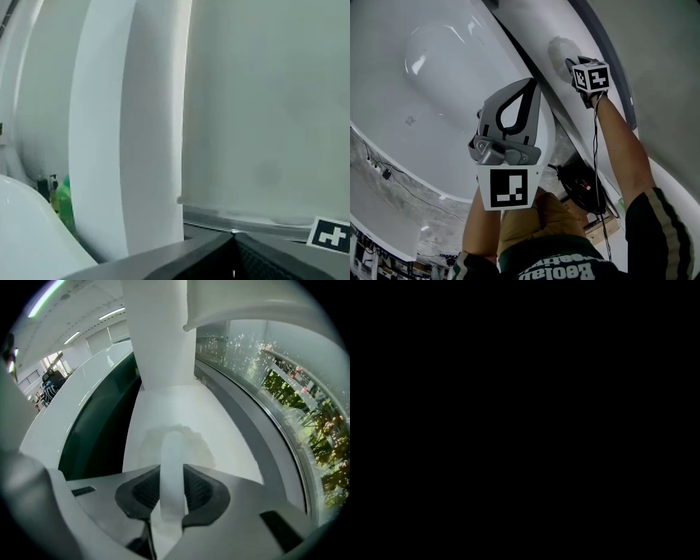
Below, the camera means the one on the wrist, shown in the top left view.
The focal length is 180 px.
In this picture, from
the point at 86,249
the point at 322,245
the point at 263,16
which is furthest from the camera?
the point at 86,249

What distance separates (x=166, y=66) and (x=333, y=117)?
383mm

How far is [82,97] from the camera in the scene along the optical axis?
40.7cm

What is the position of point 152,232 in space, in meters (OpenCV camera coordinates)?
(-0.057, 0.204, 0.381)

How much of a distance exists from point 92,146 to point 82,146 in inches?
1.76

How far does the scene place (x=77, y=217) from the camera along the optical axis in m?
0.428

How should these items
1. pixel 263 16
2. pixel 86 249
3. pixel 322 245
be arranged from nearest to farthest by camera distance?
pixel 322 245, pixel 263 16, pixel 86 249

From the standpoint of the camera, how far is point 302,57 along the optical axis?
0.970ft

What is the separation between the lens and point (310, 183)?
287 millimetres

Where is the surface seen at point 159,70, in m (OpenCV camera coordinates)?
(-0.038, -0.154, 0.398)

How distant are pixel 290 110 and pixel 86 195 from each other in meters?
0.479

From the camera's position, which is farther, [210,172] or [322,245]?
[210,172]

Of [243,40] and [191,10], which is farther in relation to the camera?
[191,10]

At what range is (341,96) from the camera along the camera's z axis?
25.2cm

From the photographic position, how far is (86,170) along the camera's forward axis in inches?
15.50

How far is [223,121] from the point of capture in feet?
1.300

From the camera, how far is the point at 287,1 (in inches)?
12.16

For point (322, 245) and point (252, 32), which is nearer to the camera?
point (322, 245)

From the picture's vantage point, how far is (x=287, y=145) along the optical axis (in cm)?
31.6

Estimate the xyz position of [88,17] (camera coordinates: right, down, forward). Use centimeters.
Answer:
(-24.3, -31.6, 42.8)

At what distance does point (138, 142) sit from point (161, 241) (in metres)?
0.241

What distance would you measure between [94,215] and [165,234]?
16.9 cm

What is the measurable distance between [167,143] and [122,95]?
0.151m
